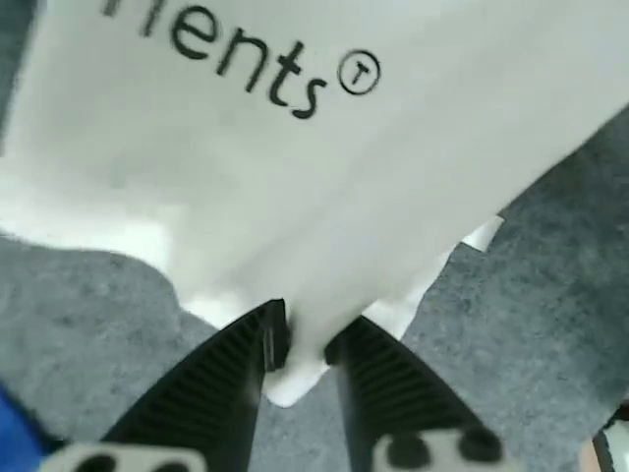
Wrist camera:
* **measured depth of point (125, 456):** 7.2 centimetres.
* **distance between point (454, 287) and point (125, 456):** 14.2 centimetres.
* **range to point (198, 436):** 8.4 centimetres.
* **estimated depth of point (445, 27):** 13.7 centimetres.
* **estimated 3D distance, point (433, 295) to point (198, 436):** 12.3 centimetres.
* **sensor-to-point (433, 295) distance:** 18.3 centimetres.
